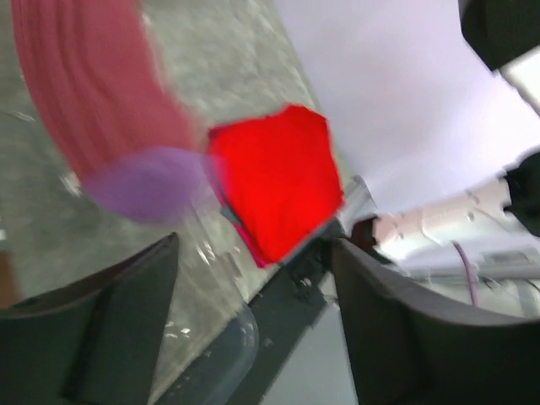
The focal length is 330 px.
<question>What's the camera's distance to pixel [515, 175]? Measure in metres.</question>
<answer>0.389</answer>
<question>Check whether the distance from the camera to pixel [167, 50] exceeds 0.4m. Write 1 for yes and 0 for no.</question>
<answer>1</answer>
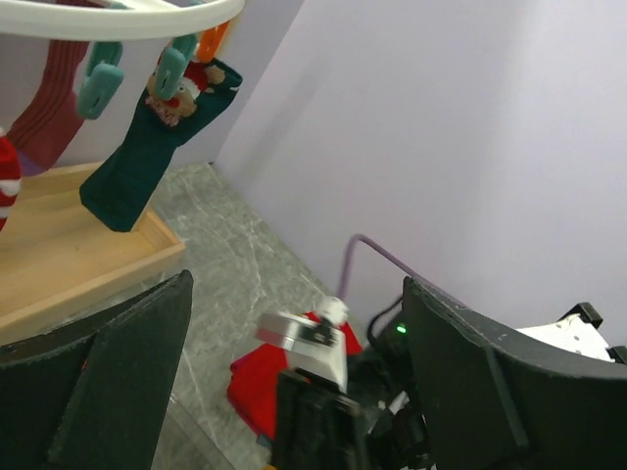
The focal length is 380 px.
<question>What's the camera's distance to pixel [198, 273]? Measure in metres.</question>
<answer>0.750</answer>
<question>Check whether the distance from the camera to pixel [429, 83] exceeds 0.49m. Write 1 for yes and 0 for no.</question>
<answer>1</answer>
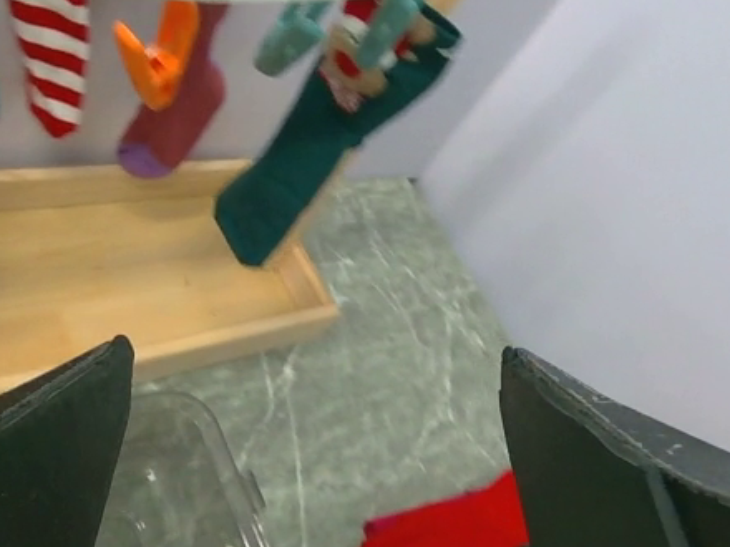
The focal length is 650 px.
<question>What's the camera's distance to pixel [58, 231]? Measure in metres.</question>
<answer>0.676</answer>
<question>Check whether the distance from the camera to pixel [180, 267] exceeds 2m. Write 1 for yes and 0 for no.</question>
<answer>0</answer>
